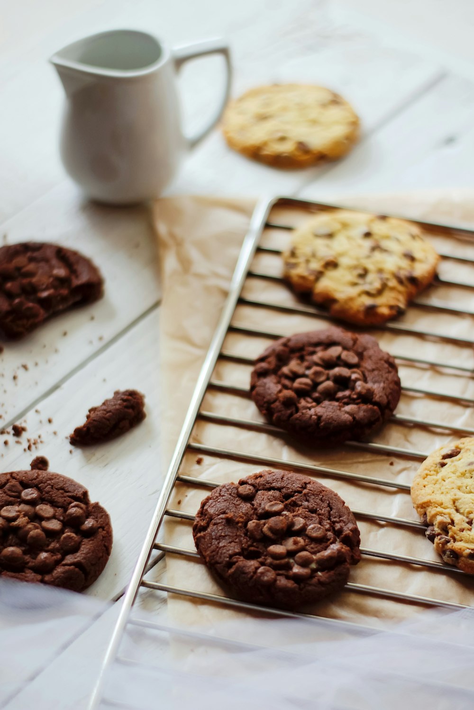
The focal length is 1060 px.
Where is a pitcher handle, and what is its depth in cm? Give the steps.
Location: (203, 52)
Edge pixels: (204, 42), (208, 133)
Size in the image = √((208 - 204)² + (133 - 42)²) = 91 px
Actual size ≈ 5.0 cm
Distance from the camera = focal length · actual size / size in the image = 1060 · 5.0 / 91 = 58.2 cm
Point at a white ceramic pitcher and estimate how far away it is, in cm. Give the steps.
Location: (126, 112)
Edge pixels: (110, 201), (140, 32)
Size in the image = √((140 - 110)² + (201 - 32)²) = 172 px
Actual size ≈ 9.2 cm
Distance from the camera = focal length · actual size / size in the image = 1060 · 9.2 / 172 = 56.7 cm
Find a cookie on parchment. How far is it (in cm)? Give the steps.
Location: (278, 539)
Edge pixels: (194, 523), (359, 554)
Size in the image = √((359 - 194)² + (554 - 523)²) = 168 px
Actual size ≈ 7.2 cm
Distance from the camera = focal length · actual size / size in the image = 1060 · 7.2 / 168 = 45.4 cm
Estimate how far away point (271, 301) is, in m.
0.567
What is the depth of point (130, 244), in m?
0.593
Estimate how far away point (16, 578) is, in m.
0.448
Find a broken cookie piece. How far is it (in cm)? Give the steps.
Location: (111, 419)
Edge pixels: (71, 443), (144, 397)
Size in the image = √((144 - 71)² + (443 - 397)²) = 86 px
Actual size ≈ 4.1 cm
Distance from the camera = focal length · actual size / size in the image = 1060 · 4.1 / 86 = 50.5 cm
